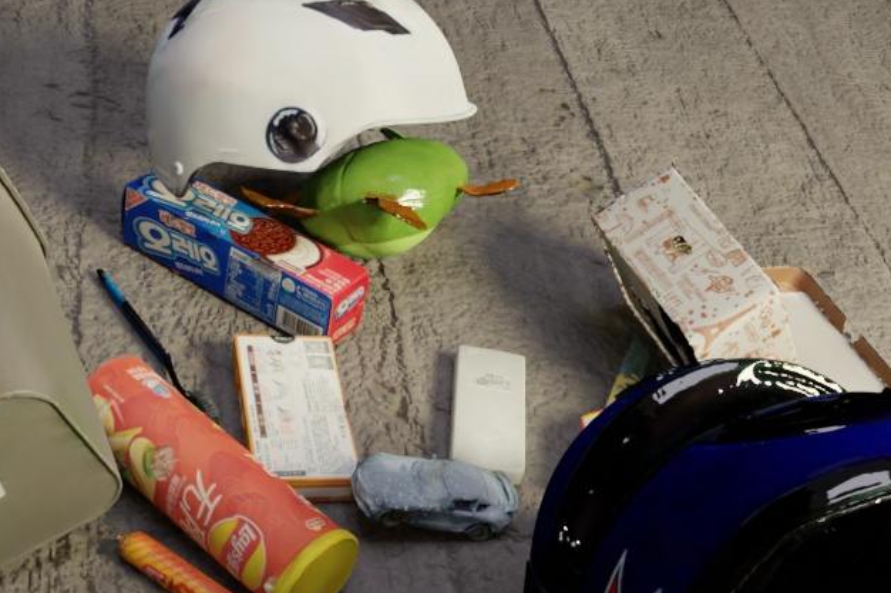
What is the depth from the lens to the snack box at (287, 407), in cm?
94.7
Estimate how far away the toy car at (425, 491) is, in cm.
90.0
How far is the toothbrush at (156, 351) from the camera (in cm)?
98.4
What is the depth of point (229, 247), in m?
1.01
